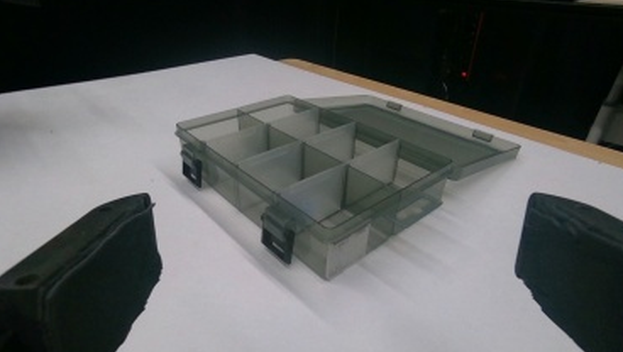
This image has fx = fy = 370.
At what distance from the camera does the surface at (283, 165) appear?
Depth: 29.3 centimetres.

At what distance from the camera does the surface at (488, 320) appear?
Depth: 20.3 centimetres.

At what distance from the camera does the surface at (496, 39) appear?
Depth: 169.0 centimetres.

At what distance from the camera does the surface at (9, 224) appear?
Depth: 26.1 centimetres.

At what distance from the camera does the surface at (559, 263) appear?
Depth: 7.4 centimetres.

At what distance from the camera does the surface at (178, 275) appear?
Depth: 22.4 centimetres.

